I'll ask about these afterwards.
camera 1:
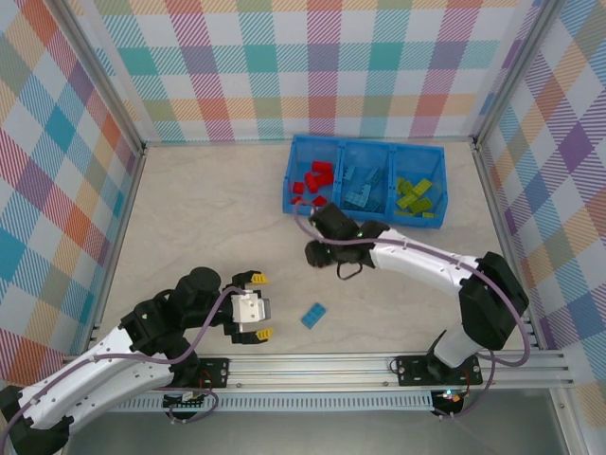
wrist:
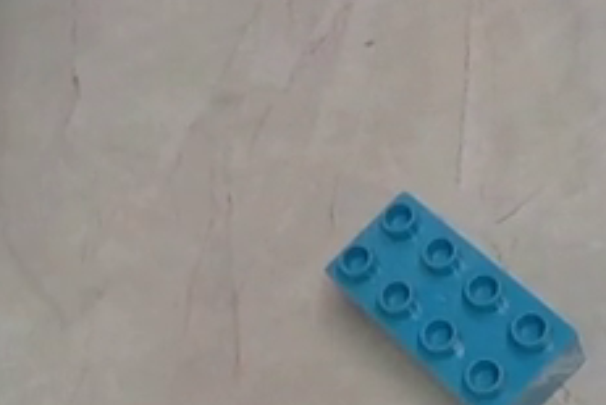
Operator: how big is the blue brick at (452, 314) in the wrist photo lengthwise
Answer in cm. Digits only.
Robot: 6.6
